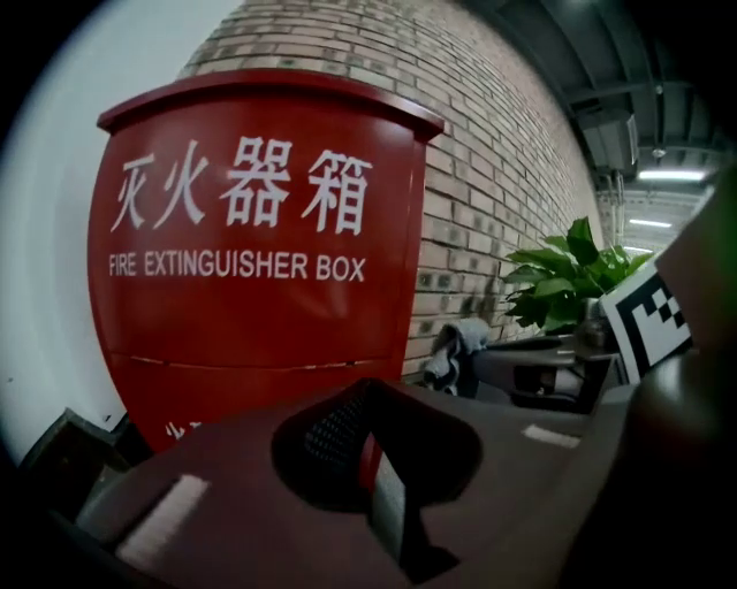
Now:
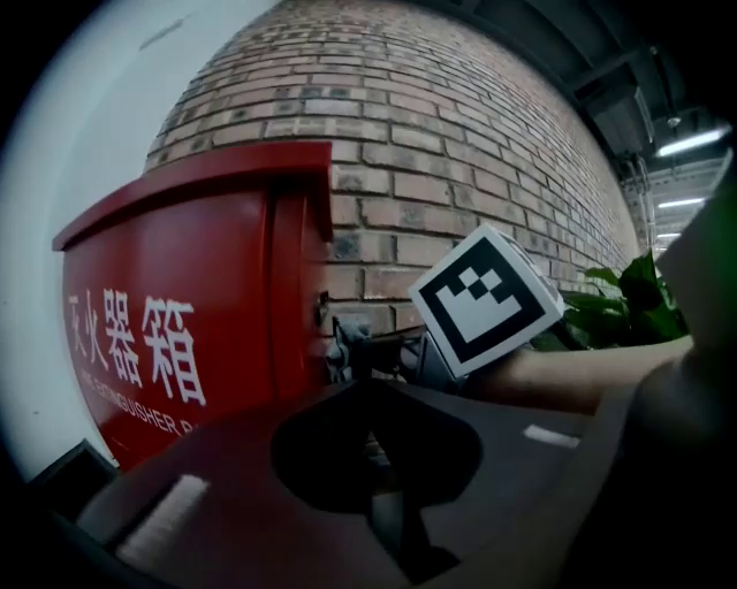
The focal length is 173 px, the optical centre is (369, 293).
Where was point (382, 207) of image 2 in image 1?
hidden
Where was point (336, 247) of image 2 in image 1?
hidden
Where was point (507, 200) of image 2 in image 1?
[492, 180]
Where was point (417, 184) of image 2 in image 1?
[431, 154]
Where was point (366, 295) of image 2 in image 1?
hidden
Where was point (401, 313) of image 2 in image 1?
hidden
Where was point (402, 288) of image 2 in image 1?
hidden
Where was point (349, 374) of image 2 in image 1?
hidden
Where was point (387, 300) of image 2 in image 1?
hidden
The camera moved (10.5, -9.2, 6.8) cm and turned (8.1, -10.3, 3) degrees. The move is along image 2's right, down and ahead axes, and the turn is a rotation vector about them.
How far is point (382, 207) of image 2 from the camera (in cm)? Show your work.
Same point in image 1: hidden, so can't triangulate
Depth ≈ 27.5 cm
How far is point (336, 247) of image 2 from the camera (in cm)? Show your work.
Same point in image 1: hidden, so can't triangulate
Depth ≈ 26.6 cm
